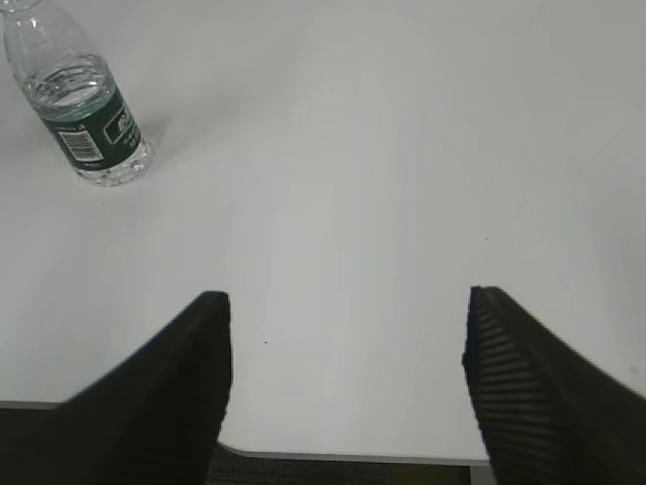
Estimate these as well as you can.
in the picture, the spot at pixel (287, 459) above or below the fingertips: below
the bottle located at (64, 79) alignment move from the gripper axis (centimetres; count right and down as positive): -19, +0
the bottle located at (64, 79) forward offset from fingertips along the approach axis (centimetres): 29
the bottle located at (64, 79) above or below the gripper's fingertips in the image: above
